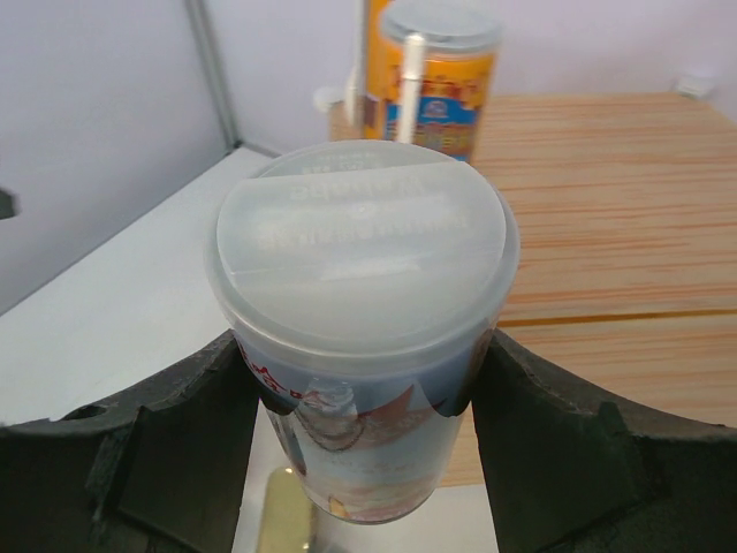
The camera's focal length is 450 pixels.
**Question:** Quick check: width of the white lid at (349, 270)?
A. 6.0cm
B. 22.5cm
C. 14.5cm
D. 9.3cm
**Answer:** A

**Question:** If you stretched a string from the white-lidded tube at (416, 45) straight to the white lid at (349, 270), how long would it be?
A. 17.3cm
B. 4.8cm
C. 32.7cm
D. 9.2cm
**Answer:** A

